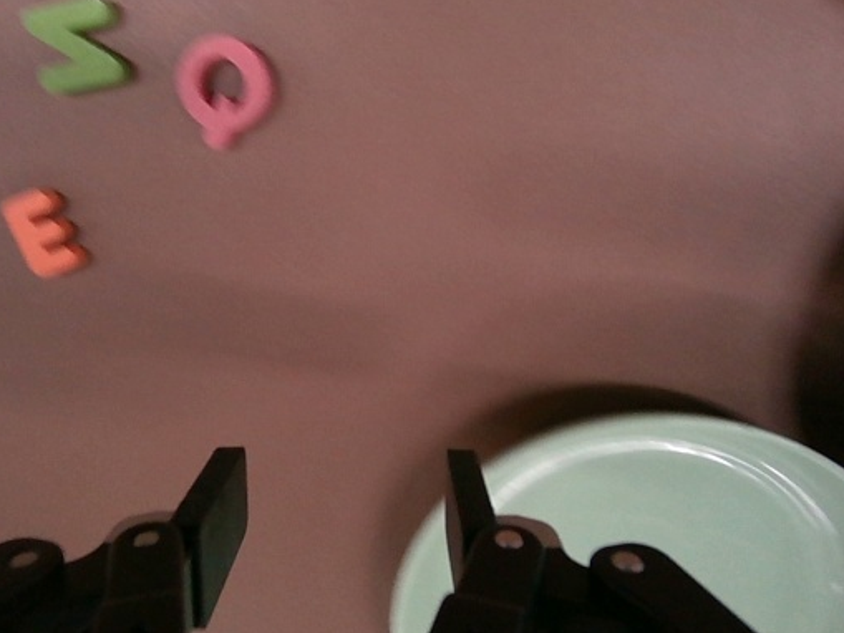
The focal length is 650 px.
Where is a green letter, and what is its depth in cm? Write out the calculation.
Position in the image: (77, 43)
Endpoints: (66, 0), (89, 91)
Span in pixels = √((89 − 66)² + (91 − 0)²) = 94 px
Physical span ≈ 3.2 cm
Depth = focal length × physical span ÷ span in pixels = 650 × 3.2 ÷ 94 = 22.1 cm
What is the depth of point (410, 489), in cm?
27.1
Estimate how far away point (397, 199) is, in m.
0.240
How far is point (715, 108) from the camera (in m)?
0.220
